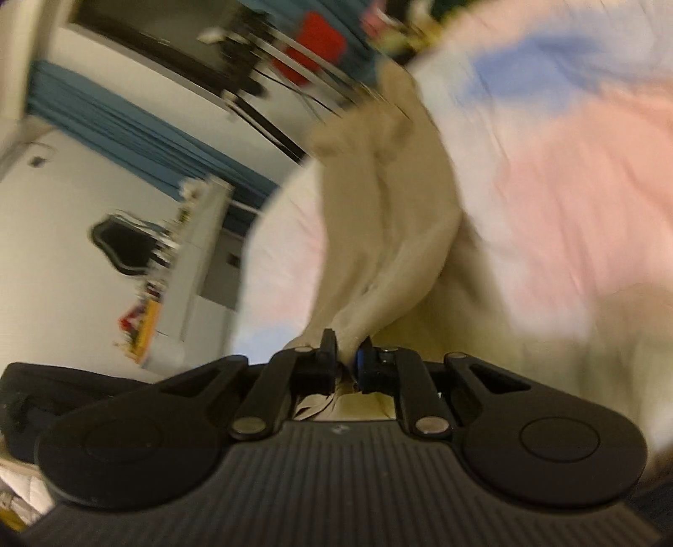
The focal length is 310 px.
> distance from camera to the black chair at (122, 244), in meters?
~1.54 metres
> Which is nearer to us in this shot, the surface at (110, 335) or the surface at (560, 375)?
The surface at (560, 375)
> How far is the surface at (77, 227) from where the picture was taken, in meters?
~1.38 metres
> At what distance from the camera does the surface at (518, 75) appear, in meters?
~0.31 metres
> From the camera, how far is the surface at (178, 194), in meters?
~1.98 metres
